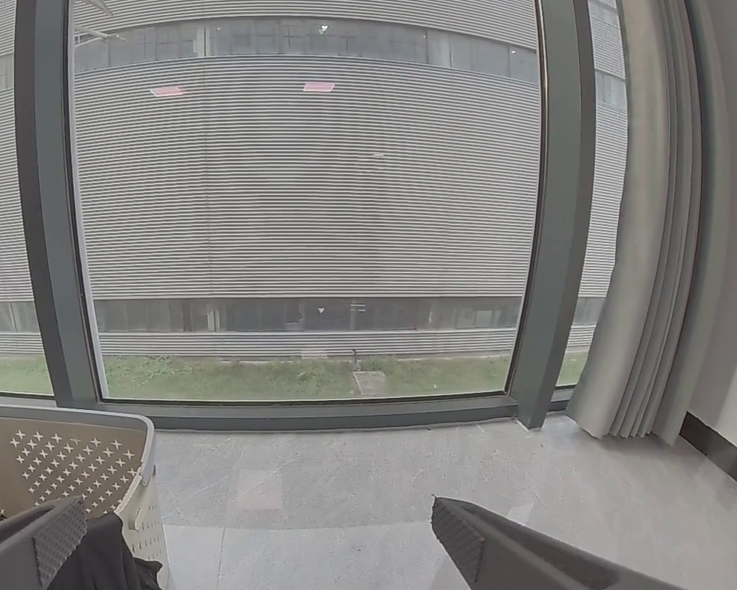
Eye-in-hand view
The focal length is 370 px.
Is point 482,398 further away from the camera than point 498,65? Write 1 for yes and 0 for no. 1
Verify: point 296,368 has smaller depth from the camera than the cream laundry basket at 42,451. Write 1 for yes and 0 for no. 0
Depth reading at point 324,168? 100.4 centimetres
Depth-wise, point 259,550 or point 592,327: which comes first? Point 259,550
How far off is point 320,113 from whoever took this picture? 96.1 centimetres
